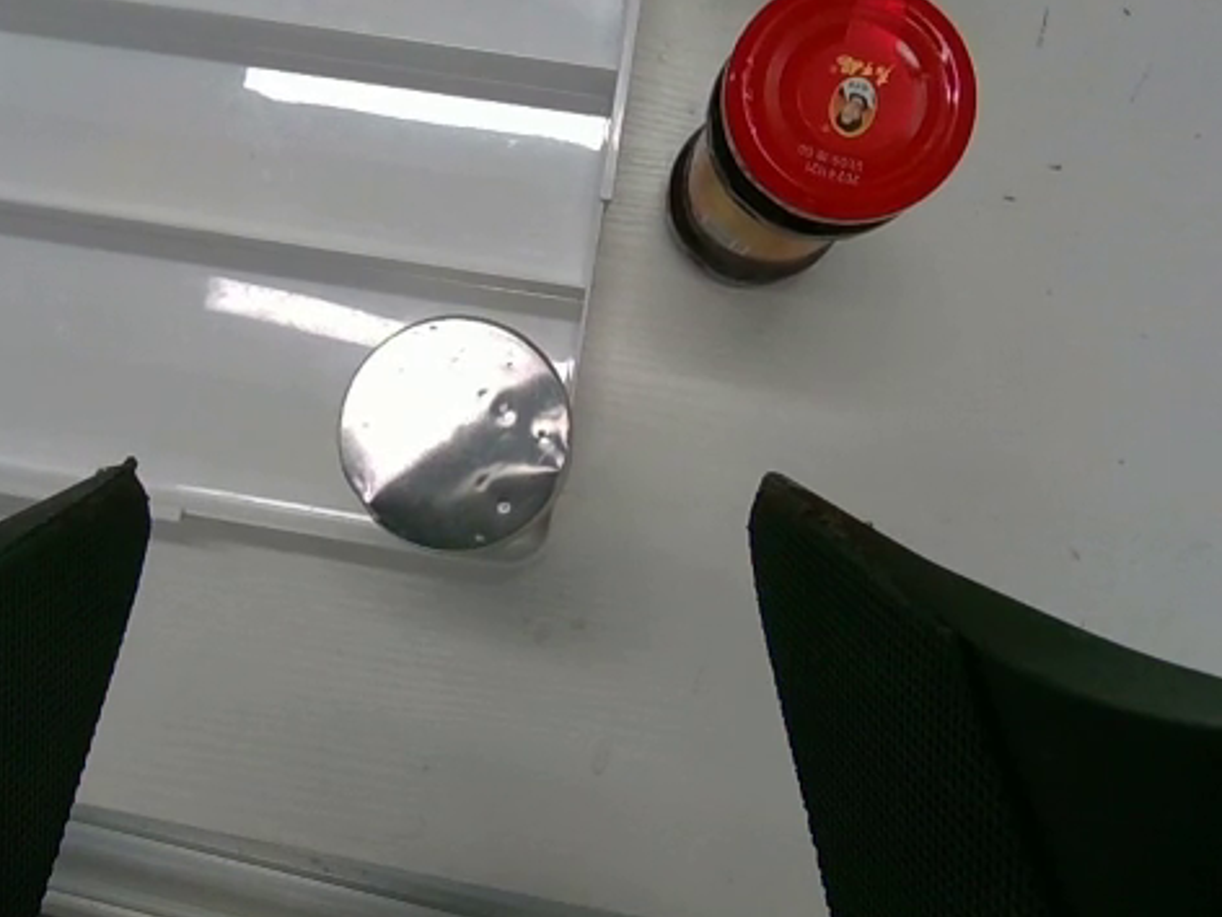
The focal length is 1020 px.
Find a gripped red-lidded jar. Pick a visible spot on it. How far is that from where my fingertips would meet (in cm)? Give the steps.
Where the fingertips would meet: pixel (444, 496), depth ~ 14.9 cm
Gripped red-lidded jar: pixel (840, 120), depth ~ 26.4 cm
Forward = object depth - fingertip depth = 26.4 - 14.9 = 11.5 cm
Right of the fingertips ~ 9.8 cm
Down from the fingertips ~ -8.5 cm
Total distance = sqrt(forward**2 + right**2 + down**2) = sqrt(11.5**2 + 9.8**2 + (-8.5)**2) = 17.3 cm
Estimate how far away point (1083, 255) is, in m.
0.39
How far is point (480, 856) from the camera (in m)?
0.39
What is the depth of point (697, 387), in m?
0.40
